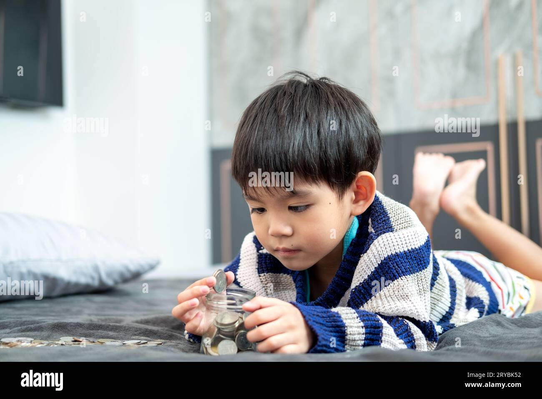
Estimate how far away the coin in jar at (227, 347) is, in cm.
73.2
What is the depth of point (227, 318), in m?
0.728
